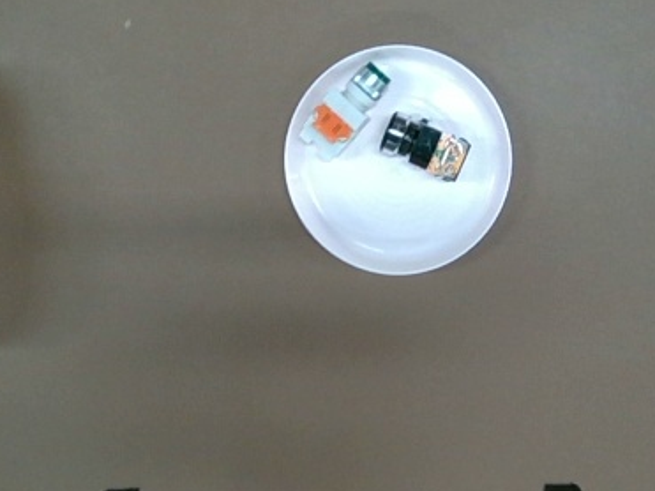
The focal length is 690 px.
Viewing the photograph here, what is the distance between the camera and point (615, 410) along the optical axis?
563 mm

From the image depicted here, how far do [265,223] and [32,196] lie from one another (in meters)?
0.215

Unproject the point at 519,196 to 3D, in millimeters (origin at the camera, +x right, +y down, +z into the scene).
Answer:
(159, -40, 552)

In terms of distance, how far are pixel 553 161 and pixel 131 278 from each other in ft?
1.249

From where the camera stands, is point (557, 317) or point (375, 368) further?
point (375, 368)

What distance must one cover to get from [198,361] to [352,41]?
0.311 meters

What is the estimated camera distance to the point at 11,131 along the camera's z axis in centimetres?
62.8

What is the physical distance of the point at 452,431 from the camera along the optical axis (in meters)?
0.594

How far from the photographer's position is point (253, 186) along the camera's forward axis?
594 millimetres

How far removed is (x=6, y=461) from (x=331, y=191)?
41.7cm

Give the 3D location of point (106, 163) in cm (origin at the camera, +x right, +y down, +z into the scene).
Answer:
(-19.1, -7.2, 61.6)

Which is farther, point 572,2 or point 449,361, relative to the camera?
point 449,361

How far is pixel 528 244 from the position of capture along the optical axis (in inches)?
21.90

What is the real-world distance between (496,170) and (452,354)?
162 millimetres

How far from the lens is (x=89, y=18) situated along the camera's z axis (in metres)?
0.598

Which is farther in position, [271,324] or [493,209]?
[271,324]

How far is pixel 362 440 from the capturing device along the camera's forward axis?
2.003 feet

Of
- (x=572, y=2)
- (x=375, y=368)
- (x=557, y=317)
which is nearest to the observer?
(x=572, y=2)

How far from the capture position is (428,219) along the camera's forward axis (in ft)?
1.858

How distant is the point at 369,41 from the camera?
55.6 cm

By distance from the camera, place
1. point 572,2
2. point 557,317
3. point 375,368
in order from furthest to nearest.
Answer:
1. point 375,368
2. point 557,317
3. point 572,2

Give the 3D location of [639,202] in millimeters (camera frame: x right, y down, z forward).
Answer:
(254, -35, 533)

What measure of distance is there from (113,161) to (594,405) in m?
0.466
